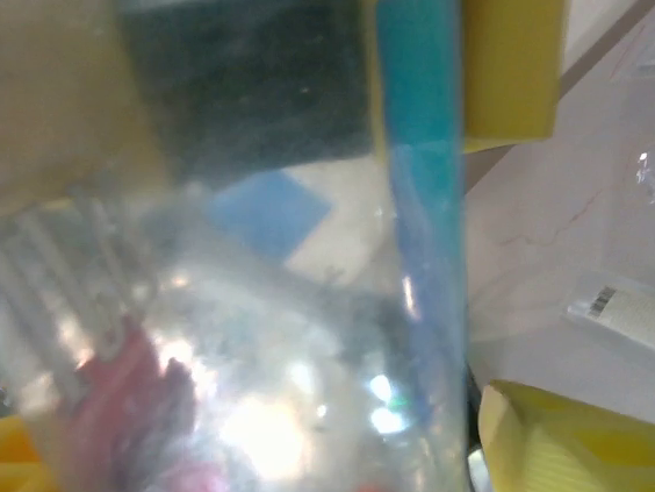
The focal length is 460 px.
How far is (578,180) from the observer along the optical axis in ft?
1.757

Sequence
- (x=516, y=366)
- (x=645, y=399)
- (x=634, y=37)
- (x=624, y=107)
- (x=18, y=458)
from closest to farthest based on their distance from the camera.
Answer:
1. (x=18, y=458)
2. (x=645, y=399)
3. (x=516, y=366)
4. (x=624, y=107)
5. (x=634, y=37)

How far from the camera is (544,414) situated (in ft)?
0.249

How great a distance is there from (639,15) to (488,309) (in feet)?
1.511

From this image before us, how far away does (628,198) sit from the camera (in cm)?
46.8

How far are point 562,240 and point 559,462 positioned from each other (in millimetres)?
500

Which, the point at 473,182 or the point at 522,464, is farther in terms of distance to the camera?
the point at 473,182

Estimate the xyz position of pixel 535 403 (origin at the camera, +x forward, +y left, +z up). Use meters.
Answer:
(0.081, -0.037, -0.028)

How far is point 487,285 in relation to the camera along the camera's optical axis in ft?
1.863

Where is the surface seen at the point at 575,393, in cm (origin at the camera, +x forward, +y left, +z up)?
(40.6, -21.9, -13.0)

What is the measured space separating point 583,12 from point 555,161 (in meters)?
0.241

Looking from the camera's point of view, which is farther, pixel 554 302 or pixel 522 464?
pixel 554 302

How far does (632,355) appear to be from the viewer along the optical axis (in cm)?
38.4

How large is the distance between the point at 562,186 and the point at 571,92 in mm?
173

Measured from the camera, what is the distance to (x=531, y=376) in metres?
0.450

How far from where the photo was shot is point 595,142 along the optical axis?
54.8 cm

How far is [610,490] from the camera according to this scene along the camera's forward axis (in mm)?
57

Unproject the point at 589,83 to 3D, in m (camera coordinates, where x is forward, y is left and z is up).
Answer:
(0.614, -0.355, 0.220)

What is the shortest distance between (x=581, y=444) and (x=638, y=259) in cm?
43.6

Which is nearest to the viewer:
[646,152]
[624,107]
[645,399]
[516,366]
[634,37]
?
[645,399]

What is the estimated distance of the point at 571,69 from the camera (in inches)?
26.47
